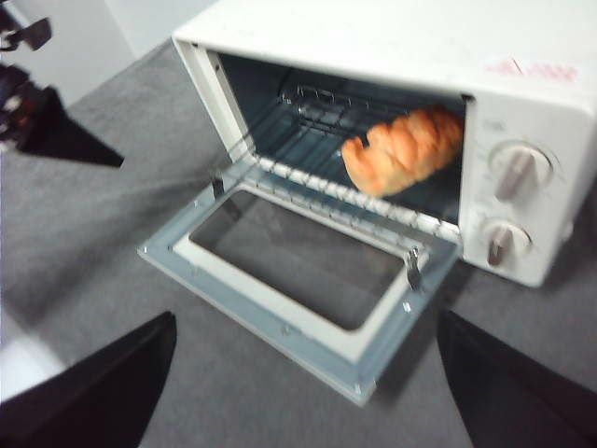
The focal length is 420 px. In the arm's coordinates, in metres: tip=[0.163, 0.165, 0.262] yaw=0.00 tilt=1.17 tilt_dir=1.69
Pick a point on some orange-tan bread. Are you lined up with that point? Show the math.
Orange-tan bread: at (422, 142)
Going straight down, the gripper lands: below the image
Gap right in the image ≈ 0.067 m
Gap up in the image ≈ 0.230 m
Image right, in the arm's axes = (cos(yaw), sin(yaw)) = (cos(0.00), sin(0.00)) = (1.000, 0.000)
Image up, in the arm's axes = (-sin(yaw), cos(yaw)) = (0.000, 1.000)
Move = gap right × image right + gap up × image up = 0.067 × (1.000, 0.000) + 0.230 × (0.000, 1.000) = (0.067, 0.230) m
Goal = tip + move = (0.163, 0.165) + (0.067, 0.230) = (0.230, 0.395) m
Length of the move = √(0.067² + 0.230²) = 0.240 m
Lined up (within 0.02 m)? 0.240 ≥ 0.02, so no
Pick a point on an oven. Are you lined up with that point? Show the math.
Oven: at (328, 268)
Going straight down, the gripper lands: below the image
Gap right in the image ≈ -0.041 m
Gap up in the image ≈ 0.211 m
Image right, in the arm's axes = (cos(yaw), sin(yaw)) = (cos(0.00), sin(0.00)) = (1.000, 0.000)
Image up, in the arm's axes = (-sin(yaw), cos(yaw)) = (0.000, 1.000)
Move = gap right × image right + gap up × image up = -0.041 × (1.000, 0.000) + 0.211 × (0.000, 1.000) = (-0.041, 0.211) m
Goal = tip + move = (0.163, 0.165) + (-0.041, 0.211) = (0.122, 0.376) m
Length of the move = √((-0.041)² + 0.211²) = 0.215 m
Lined up (within 0.02 m)? 0.215 ≥ 0.02, so no
